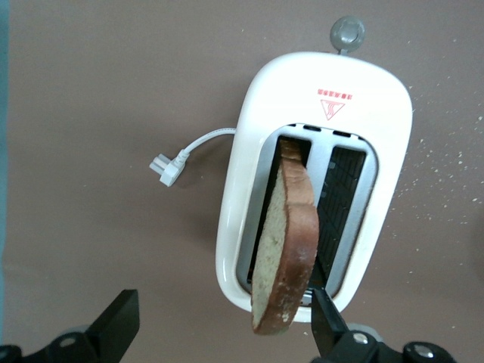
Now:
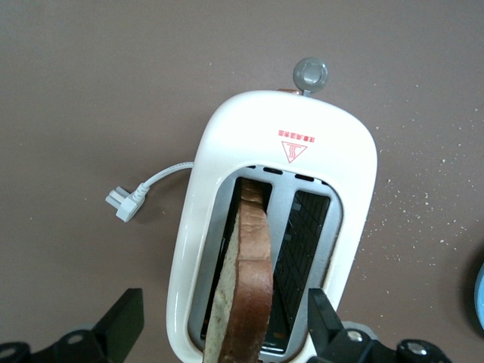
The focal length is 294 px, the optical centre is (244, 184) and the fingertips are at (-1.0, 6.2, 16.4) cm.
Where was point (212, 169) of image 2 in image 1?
[255, 128]
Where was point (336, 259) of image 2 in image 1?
[371, 209]
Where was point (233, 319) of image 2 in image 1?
[286, 252]
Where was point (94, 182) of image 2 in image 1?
[137, 151]
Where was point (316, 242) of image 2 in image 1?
[352, 195]
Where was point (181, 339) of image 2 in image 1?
[231, 284]
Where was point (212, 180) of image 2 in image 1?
[256, 138]
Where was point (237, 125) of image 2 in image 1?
[278, 86]
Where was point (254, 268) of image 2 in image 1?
[302, 210]
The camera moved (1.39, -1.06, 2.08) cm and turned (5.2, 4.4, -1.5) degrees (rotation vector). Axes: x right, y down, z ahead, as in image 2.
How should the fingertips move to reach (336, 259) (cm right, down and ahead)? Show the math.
Match in image 1: (371, 209)
Lens distortion: small
Corrected for the turn = (371, 209) rotated by (-5.2, -4.4, 1.5) degrees = (345, 238)
Disparity in y = 238 - 259 = -21 px
Pixels from centre = 238 - 184 = 54 px
Depth = (focal length * move down - pixels from centre * move ahead) / disparity = (294 * (-1.06) - 54 * 2.08) / (-21) = (-311.64 - 112.32) / (-21) = -423.96 / (-21) = 20.2 cm
Right of the camera = (x - centre x) * depth / focal length = (336 - 244) * 20.2 / 294 = 6.3 cm
Down from the camera = (y - centre y) * depth / focal length = (259 - 184) * 20.2 / 294 = 5.2 cm
Offset = (right, down, depth) - fingertips = (6.3, 5.2, 20.2) - (-1.0, 6.2, 16.4) = (7.3, -1.0, 3.8) cm
Between the fingers? no
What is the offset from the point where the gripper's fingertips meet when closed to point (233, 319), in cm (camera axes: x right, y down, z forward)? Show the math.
Match in image 1: (286, 252)
Lens distortion: small
Corrected for the turn = (286, 252) rotated by (-5.2, -4.4, 1.5) degrees = (262, 281)
Disparity in y = 281 - 319 = -38 px
Pixels from centre = 281 - 184 = 97 px
Depth = (focal length * move down - pixels from centre * move ahead) / disparity = (294 * (-1.06) - 97 * 2.08) / (-38) = (-311.64 - 201.76) / (-38) = -513.4 / (-38) = 13.5 cm
Right of the camera = (x - centre x) * depth / focal length = (233 - 244) * 13.5 / 294 = -0.5 cm
Down from the camera = (y - centre y) * depth / focal length = (319 - 184) * 13.5 / 294 = 6.2 cm
Offset = (right, down, depth) - fingertips = (-0.5, 6.2, 13.5) - (-1.0, 6.2, 16.4) = (0.5, 0.0, -2.9) cm
Between the fingers? maybe
